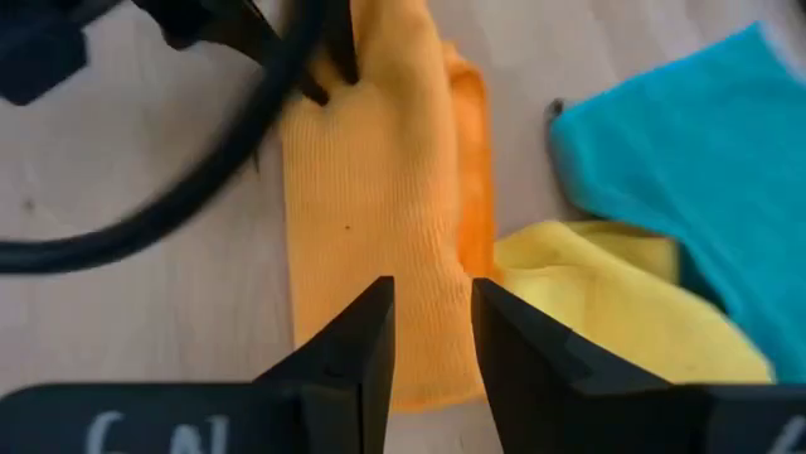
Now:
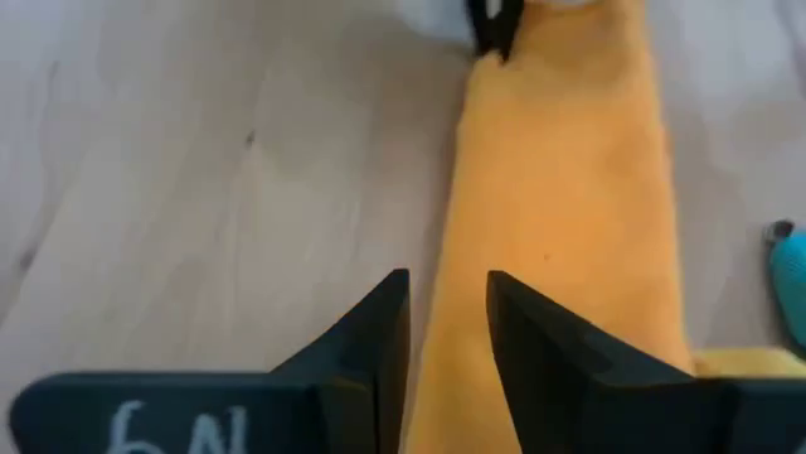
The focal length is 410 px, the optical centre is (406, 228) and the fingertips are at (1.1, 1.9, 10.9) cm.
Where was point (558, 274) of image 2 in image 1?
[363, 240]
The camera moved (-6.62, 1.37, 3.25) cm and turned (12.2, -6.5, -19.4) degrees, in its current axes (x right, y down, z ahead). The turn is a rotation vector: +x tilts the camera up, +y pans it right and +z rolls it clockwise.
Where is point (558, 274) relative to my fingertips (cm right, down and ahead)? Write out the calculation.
Same point in image 1: (363, 240)
Lens distortion: small
With the camera's turn undone = (363, 240) rotated by (-12.2, 6.5, 19.4) degrees = (392, 320)
Shift in x = 392 - 558 = -166 px
Pixels from centre = 392 - 406 = -14 px
Depth = (focal length × move right - pixels from centre × move ahead) / shift = (410 × (-6.62) - (-14) × 3.25) / (-166) = (-2714.2 - (-45.5)) / (-166) = -2668.7 / (-166) = 16.1 cm
Right of the camera = (x - centre x) × depth / focal length = (558 - 406) × 16.1 / 410 = 6.0 cm
Down from the camera = (y - centre y) × depth / focal length = (274 - 228) × 16.1 / 410 = 1.8 cm
Offset = (right, down, depth) - fingertips = (6.0, 1.8, 16.1) - (1.1, 1.9, 10.9) = (4.9, -0.1, 5.2) cm
Would the fingertips close on that exact spot? no
